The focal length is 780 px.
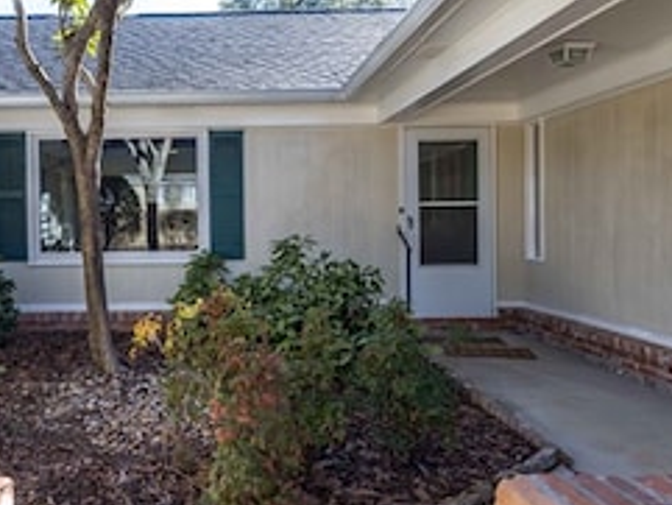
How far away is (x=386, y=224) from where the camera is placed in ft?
31.0

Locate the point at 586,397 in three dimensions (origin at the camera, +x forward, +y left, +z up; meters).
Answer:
(6.39, -1.85, -1.11)

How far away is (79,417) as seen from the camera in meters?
5.40

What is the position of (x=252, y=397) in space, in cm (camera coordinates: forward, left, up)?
(337, 39, -63)

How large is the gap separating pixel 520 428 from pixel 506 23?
2.70 metres

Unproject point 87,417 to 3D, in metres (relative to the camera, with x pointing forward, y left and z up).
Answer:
(5.41, 1.81, -1.18)

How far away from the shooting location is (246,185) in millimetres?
9118

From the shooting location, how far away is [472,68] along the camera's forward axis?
20.5ft

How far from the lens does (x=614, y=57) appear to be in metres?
7.08

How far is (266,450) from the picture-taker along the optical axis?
344 cm

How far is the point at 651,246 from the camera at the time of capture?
7141 mm

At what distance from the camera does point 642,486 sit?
194 cm

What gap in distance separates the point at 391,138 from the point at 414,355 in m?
5.29

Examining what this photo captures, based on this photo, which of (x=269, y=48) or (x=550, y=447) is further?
(x=269, y=48)

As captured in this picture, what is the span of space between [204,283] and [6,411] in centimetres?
244

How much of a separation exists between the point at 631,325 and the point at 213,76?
17.6 ft

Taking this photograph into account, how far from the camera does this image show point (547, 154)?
363 inches

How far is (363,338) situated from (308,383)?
0.79m

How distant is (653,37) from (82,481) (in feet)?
17.3
